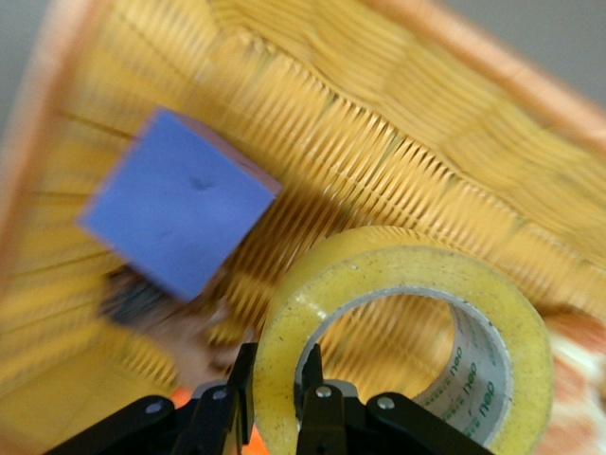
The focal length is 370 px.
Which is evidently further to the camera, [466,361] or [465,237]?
[465,237]

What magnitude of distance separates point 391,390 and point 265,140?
0.18m

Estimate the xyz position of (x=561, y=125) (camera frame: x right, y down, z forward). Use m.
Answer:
(0.102, -0.041, 0.144)

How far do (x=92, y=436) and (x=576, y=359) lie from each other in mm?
227

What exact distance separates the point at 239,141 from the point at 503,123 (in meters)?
0.13

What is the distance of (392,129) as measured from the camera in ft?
0.67

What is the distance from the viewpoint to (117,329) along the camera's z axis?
0.773 feet

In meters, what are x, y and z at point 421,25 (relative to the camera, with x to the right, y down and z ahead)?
(0.043, -0.076, 0.135)

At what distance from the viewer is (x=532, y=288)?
22.3cm

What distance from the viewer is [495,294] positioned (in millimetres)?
129

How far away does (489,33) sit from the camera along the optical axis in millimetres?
200

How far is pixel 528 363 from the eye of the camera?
13.3cm

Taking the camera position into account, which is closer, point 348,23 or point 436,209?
point 348,23

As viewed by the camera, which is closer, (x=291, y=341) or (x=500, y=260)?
(x=291, y=341)

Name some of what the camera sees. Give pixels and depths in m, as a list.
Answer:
- tape [408, 333]: 0.234 m

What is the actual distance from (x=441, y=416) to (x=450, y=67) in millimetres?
152

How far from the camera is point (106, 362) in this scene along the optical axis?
23.4 centimetres

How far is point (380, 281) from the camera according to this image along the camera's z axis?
0.423 ft
